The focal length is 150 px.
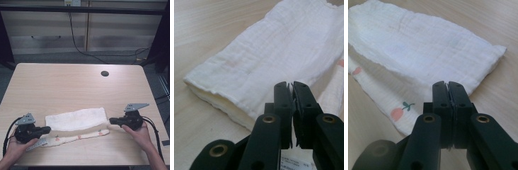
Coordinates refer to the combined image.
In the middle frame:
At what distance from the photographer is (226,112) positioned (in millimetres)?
136

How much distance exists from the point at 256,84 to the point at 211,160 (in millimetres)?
105

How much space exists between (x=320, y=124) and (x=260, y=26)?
16.7cm

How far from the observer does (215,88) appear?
0.136m

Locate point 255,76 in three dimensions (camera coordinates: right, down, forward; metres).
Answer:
(-0.004, -0.009, 0.163)

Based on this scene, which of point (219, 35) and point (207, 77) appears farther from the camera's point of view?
point (219, 35)

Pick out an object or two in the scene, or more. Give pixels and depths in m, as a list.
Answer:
- white muslin cloth (284, 46): 0.197 m

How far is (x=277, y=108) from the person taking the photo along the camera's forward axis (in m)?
0.078

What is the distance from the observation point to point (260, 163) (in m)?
0.050

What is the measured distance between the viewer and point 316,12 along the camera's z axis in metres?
0.251

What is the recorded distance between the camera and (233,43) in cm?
17.9

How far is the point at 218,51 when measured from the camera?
0.186m

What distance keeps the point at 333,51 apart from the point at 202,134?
0.613 feet

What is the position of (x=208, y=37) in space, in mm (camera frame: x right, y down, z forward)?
(-62, -58, 198)

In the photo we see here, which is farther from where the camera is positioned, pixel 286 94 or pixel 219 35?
pixel 219 35

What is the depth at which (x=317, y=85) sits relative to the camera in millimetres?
175

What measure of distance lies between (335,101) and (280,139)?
0.403 ft

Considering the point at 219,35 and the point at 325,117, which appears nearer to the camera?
the point at 325,117
